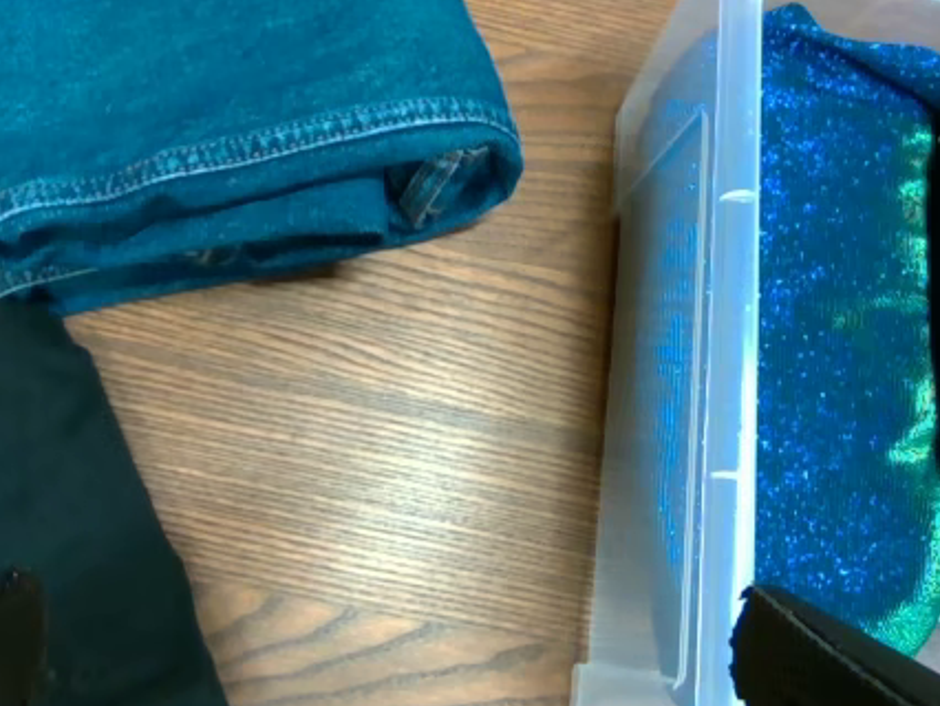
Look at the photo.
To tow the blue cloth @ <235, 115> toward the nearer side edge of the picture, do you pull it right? No
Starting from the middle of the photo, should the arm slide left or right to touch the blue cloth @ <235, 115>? Left
